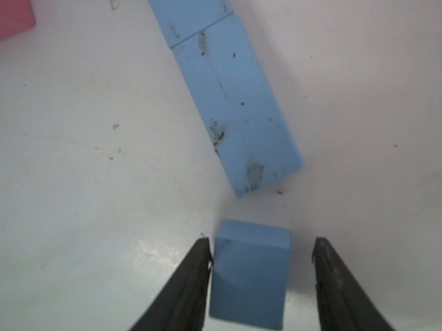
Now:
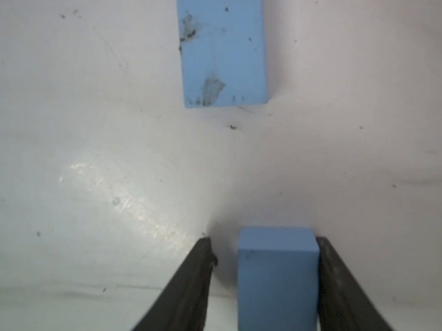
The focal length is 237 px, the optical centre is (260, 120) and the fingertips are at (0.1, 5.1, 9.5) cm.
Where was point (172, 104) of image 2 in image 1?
[222, 195]
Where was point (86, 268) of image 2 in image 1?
out of view
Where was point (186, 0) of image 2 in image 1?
[207, 110]
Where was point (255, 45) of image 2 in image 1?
[277, 122]
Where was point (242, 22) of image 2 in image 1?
[258, 108]
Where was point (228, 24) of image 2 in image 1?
[248, 115]
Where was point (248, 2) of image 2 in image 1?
[258, 90]
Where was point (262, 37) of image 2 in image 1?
[279, 113]
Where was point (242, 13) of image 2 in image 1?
[256, 101]
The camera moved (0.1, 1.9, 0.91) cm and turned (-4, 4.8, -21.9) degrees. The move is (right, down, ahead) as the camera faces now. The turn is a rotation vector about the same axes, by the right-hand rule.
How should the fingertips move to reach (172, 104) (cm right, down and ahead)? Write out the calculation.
Match in image 1: (222, 195)
Lens distortion: small, but non-square pixels can throw off triangulation
Estimated depth ≈ 9.4 cm
Right of the camera = (x − centre x) × depth ÷ focal length = (172 − 260) × 9.4 ÷ 237 = -3.5 cm
Down from the camera = (y − centre y) × depth ÷ focal length = (104 − 120) × 9.4 ÷ 237 = -0.6 cm
Offset = (right, down, depth) − fingertips = (-3.5, -0.6, 9.4) − (0.1, 5.1, 9.5) = (-3.6, -5.7, -0.1) cm
Would closing now pinch that exact spot? no
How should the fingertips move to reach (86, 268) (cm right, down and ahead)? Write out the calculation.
Match in image 1: out of view, so can't triangulate
Estimated depth ≈ 9.9 cm
Right of the camera ≈ -7.3 cm
Down from the camera ≈ 5.8 cm
Offset = (right, down, depth) − fingertips = (-7.3, 5.8, 9.9) − (0.1, 5.1, 9.5) = (-7.4, 0.7, 0.4) cm
Would closing now pinch that exact spot? no
